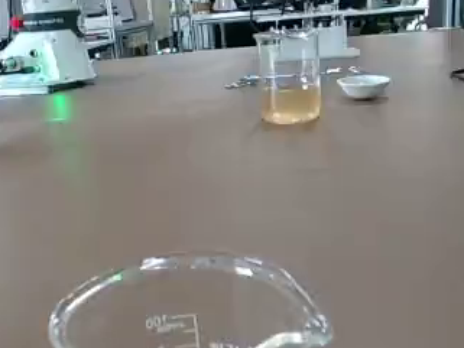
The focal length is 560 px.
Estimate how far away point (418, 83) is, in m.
0.829
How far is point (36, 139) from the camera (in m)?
0.685
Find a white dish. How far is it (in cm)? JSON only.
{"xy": [357, 85], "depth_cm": 72.2}
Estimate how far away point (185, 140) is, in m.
0.608
